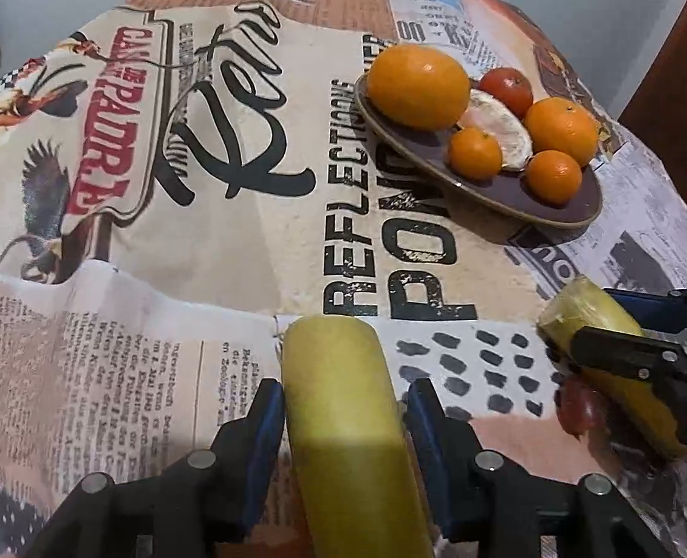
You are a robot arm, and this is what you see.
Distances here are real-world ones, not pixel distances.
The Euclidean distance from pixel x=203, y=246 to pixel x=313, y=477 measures 112 millimeters.
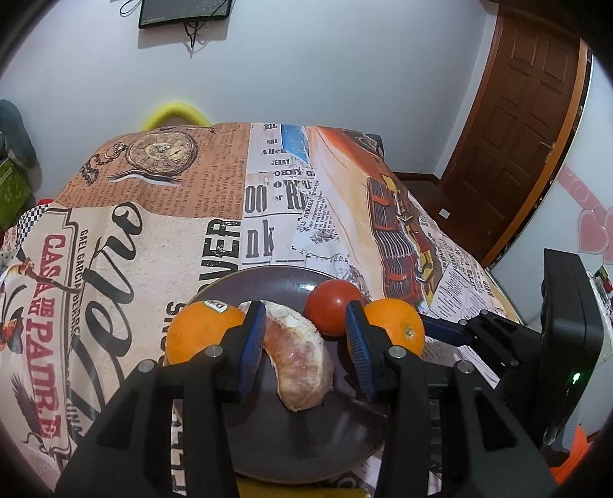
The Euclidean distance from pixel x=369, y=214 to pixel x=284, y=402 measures 267 millimeters.
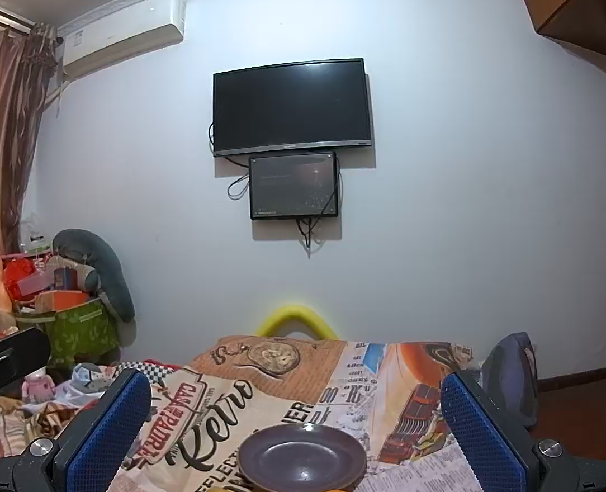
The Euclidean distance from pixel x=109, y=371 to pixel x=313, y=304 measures 945 millimeters.
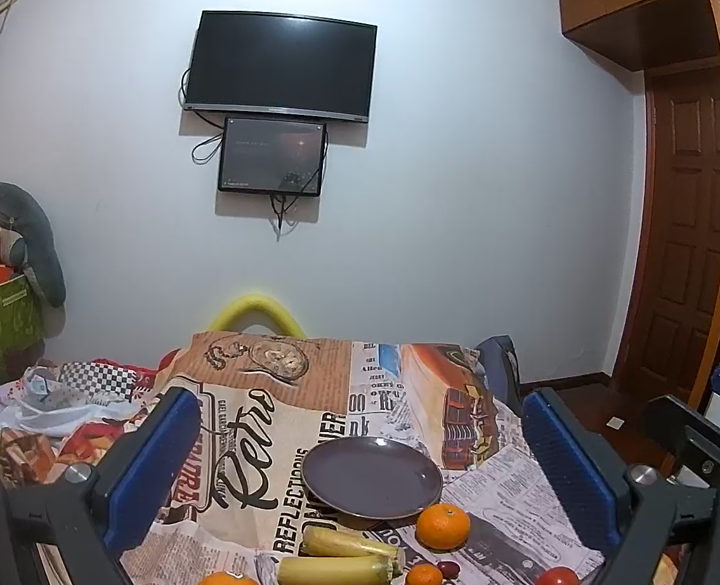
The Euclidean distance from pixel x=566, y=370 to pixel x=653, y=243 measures 917 millimeters.
